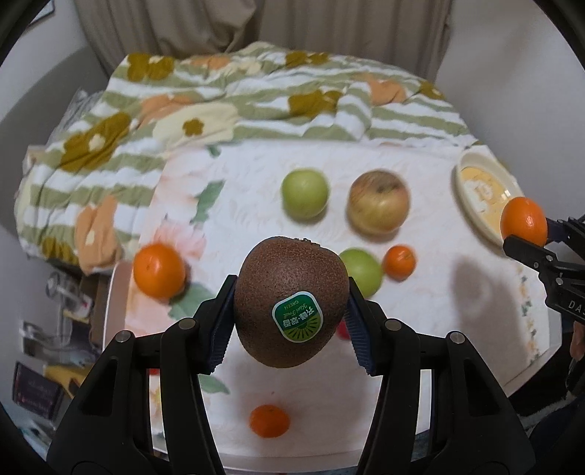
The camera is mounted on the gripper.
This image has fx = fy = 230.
Prompt: Find the distance between the point at (346, 150) and the camera. Report lengths in mm. A rough figure will do. Format: JSON
Response: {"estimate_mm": 321}

Prompt: Find the distance between the point at (232, 355) and the camera. Report lengths in mm. A rough figure will do. Format: JSON
Response: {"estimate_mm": 198}

Prompt: Find the distance between the point at (226, 36) and the camera. Report lengths in mm. A rough figure will do. Format: JSON
Response: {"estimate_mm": 821}

Prompt: Find the distance between the point at (247, 180) and the camera. Report lengths in mm. A rough figure will do. Format: JSON
Response: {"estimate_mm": 291}

Prompt: Find the distance between the point at (432, 169) and the camera. Report lengths in mm. A rough figure will do. Format: JSON
Response: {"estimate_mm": 315}

Prompt: Find the distance between the point at (119, 160) and the camera. Report lengths in mm. A rough figure will do. Format: JSON
Response: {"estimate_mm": 547}

Prompt: distance from the point at (338, 124) to the point at (432, 169)? Report lengths in mm. A rough figure will do. Format: JSON
Response: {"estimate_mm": 292}

